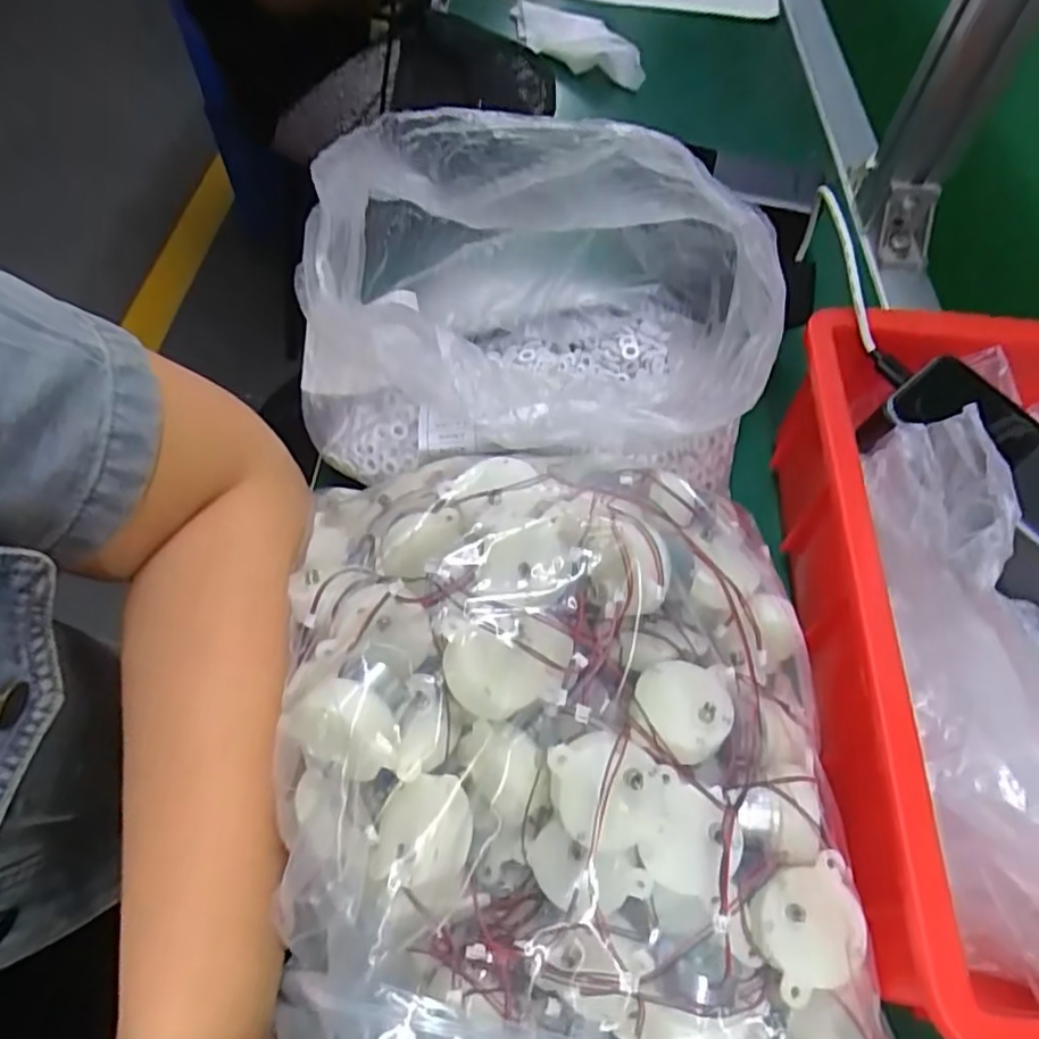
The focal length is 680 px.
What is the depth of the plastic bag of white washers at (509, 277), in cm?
29.2
